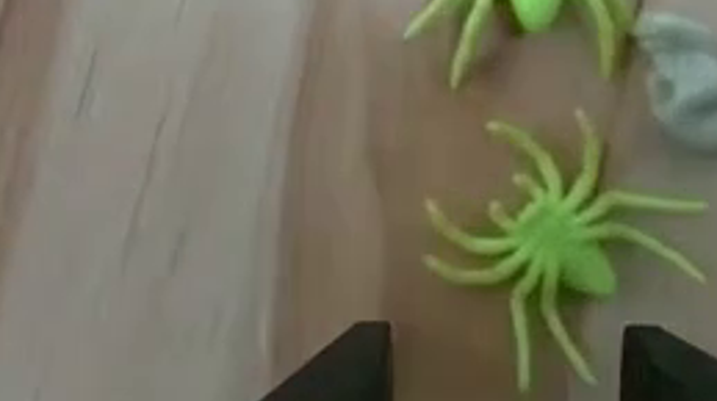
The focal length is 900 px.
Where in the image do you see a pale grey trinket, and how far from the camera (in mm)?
(707, 89), 108 mm

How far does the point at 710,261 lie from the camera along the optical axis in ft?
0.371

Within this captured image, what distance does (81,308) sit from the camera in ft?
0.345

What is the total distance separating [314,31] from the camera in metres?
0.104

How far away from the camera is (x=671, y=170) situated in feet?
0.364

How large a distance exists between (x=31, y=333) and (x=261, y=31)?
0.043 meters

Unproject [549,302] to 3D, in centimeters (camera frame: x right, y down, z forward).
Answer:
(2.4, 1.3, 10.9)

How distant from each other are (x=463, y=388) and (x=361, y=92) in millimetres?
39

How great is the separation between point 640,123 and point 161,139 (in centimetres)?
5.8

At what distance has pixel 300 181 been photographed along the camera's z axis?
106 millimetres

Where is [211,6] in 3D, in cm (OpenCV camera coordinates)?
(-1.6, -2.2, 10.3)

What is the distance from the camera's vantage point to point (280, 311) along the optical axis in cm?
10.8

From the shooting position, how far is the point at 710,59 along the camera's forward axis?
108 millimetres

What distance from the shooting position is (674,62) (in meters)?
0.108

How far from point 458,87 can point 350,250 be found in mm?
23
